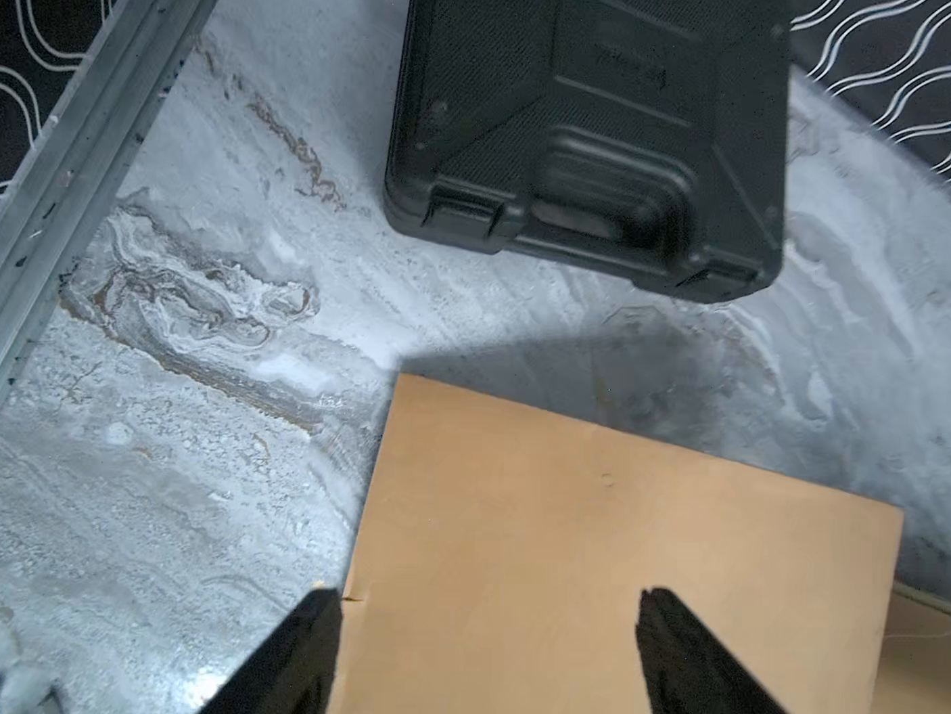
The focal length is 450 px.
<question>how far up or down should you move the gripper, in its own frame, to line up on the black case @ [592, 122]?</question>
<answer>up: 8.5 cm</answer>
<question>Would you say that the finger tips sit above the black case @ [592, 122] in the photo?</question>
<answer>nope</answer>
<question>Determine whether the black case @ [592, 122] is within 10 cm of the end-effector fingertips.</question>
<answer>nope</answer>
